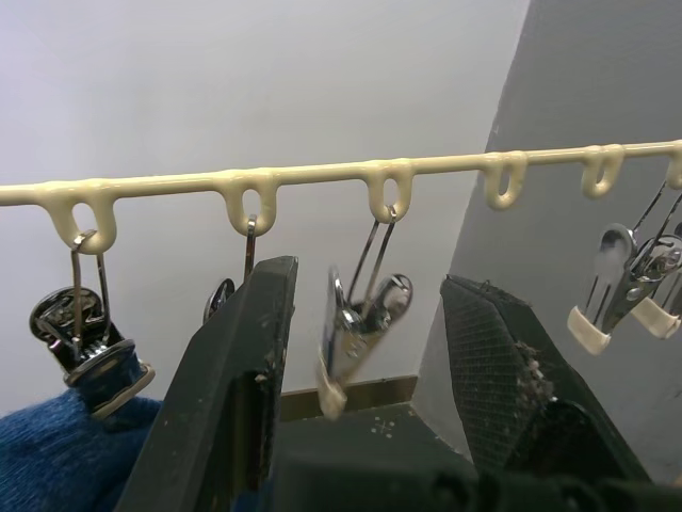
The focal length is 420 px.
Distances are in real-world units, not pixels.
the spot at <599, 148> → the spot at <517, 27> length ... 82 centimeters
range the spot at <464, 163> to the spot at <558, 363> ... 11 centimeters
the spot at <517, 27> camera range ... 83 centimeters
the spot at <48, 458> vs the spot at <599, 148> nearer camera ... The spot at <48, 458>
the spot at <116, 352> distance from lens ... 15 centimeters
